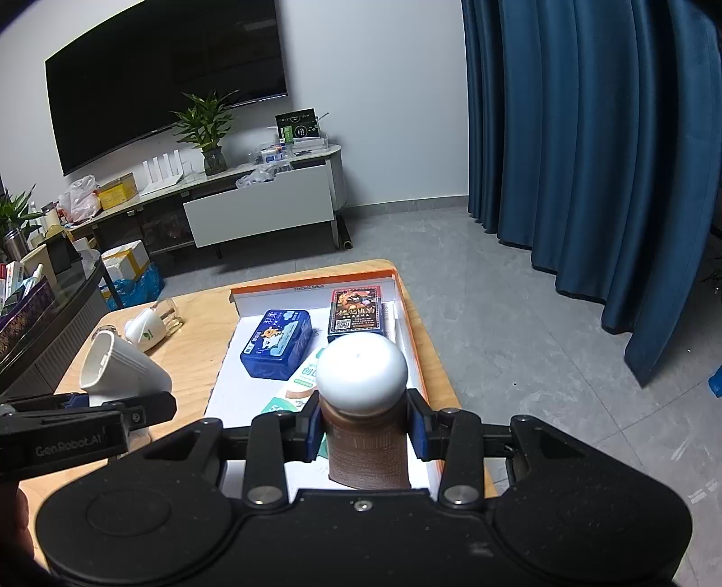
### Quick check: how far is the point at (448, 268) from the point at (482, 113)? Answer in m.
~0.8 m

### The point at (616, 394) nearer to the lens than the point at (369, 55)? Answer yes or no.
yes

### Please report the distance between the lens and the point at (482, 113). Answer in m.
I'd say 1.3 m.

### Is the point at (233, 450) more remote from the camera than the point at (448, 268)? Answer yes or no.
no

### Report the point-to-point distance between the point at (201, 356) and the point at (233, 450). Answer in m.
It's about 0.4 m.

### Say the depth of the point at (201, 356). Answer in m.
0.4 m from the camera.

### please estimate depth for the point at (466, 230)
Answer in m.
The point at (466, 230) sits about 1.6 m away.

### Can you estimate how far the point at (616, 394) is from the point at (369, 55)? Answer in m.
1.7 m or so.

